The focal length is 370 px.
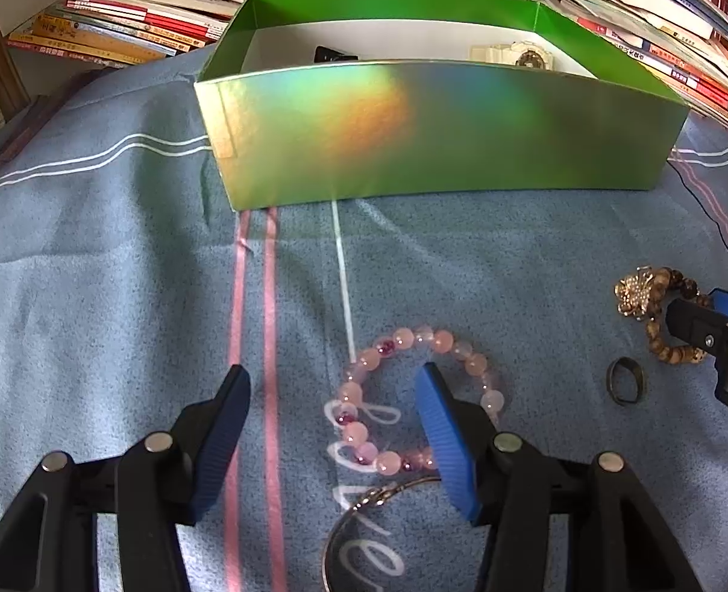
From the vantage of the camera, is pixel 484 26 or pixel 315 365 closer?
pixel 315 365

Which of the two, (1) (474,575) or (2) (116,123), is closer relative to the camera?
(1) (474,575)

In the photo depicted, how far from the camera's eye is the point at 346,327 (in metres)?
0.142

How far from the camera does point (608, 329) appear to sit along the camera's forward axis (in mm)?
141

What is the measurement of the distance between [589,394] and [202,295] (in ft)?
0.542

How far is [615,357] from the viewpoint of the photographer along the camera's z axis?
13.3 cm

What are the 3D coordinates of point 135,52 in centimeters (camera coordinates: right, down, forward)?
(-25.0, -27.1, 28.9)

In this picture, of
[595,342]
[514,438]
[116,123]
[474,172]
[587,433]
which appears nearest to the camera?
[514,438]

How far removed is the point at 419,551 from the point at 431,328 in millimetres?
82

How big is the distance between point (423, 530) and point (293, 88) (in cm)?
16.1

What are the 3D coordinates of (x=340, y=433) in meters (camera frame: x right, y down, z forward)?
(-0.007, 0.046, 0.118)

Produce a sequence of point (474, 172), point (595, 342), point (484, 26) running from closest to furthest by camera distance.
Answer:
point (595, 342) < point (474, 172) < point (484, 26)

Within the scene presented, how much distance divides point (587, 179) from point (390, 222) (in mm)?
125

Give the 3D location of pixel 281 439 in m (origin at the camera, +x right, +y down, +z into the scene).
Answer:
(-0.027, 0.049, 0.117)

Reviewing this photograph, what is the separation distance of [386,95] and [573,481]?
0.468 ft

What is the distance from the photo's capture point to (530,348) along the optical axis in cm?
13.7

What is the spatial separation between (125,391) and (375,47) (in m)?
0.317

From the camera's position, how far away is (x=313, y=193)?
0.171 meters

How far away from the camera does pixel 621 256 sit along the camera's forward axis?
16.3 centimetres

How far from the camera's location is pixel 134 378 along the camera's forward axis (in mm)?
124

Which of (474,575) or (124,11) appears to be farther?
(124,11)

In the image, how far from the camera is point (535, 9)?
248mm

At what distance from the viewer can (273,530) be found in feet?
0.324
